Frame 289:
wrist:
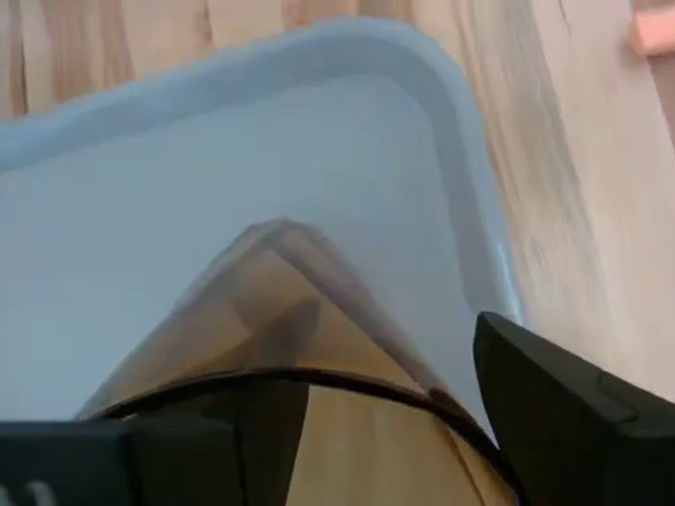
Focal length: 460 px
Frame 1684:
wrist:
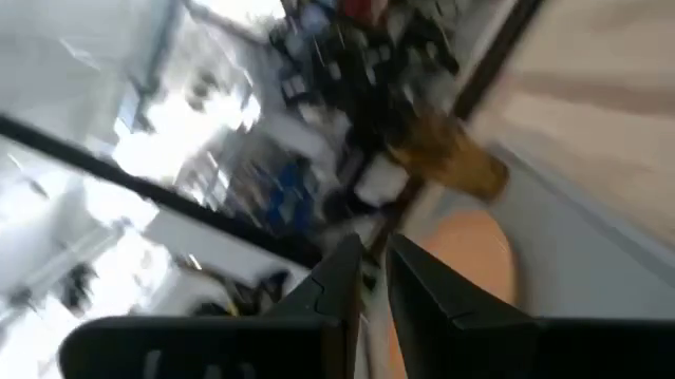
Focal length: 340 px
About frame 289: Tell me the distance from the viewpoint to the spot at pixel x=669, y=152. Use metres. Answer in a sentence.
The range from the camera to the spot at pixel x=669, y=152 is 0.206 m.
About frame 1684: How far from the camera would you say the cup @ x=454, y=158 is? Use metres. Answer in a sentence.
The distance between the lens and the cup @ x=454, y=158 is 0.451 m.
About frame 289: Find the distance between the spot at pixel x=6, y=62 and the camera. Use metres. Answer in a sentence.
The camera's distance to the spot at pixel x=6, y=62 comes out to 0.316 m.
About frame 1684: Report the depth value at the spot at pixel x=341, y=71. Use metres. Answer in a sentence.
The spot at pixel x=341, y=71 has a depth from the camera of 0.491 m.
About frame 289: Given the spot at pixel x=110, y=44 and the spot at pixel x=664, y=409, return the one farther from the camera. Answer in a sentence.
Between the spot at pixel x=110, y=44 and the spot at pixel x=664, y=409, the more distant from the lens is the spot at pixel x=110, y=44.
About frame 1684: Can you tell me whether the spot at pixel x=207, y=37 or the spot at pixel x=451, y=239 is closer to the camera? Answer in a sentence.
Of the spot at pixel x=207, y=37 and the spot at pixel x=451, y=239, the one in front from the camera's view is the spot at pixel x=451, y=239.
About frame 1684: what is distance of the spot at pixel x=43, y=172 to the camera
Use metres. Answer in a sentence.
Relative to the camera, the spot at pixel x=43, y=172 sits at a depth of 3.232 m.
